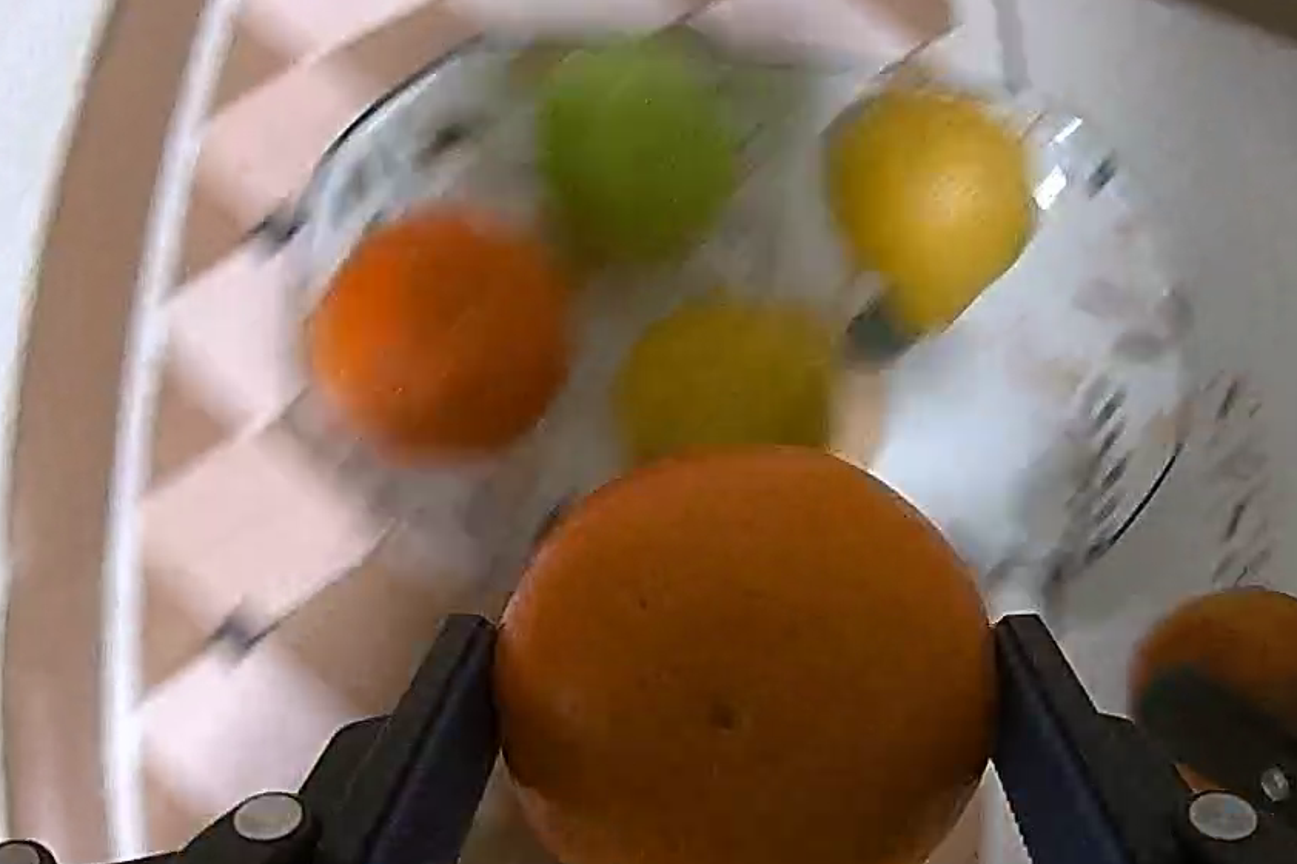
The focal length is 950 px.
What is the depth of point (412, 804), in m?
0.077
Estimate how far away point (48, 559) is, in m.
0.221
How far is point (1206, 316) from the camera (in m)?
0.333
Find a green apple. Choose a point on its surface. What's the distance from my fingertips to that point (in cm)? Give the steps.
Where the fingertips would meet: at (736, 627), depth ≈ 13.1 cm
Green apple: at (633, 130), depth ≈ 22.9 cm
Forward = object depth - fingertip depth = 22.9 - 13.1 = 9.8 cm
Right of the fingertips ≈ -2.6 cm
Down from the fingertips ≈ -9.7 cm
Total distance = √(forward² + right² + down²) = √(9.8² + (-2.6)² + (-9.7)²) = 14.0 cm
